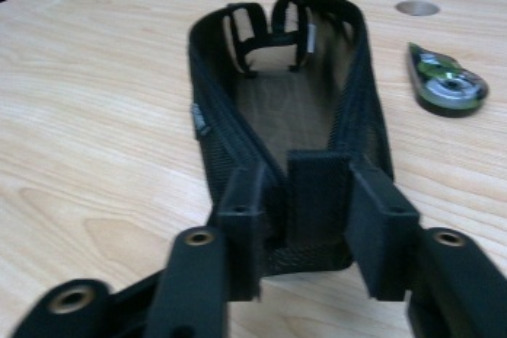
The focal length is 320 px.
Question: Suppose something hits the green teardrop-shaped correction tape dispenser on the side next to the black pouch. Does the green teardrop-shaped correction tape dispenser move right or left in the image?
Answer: Right.

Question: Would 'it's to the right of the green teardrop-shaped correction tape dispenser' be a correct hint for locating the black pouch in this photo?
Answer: No.

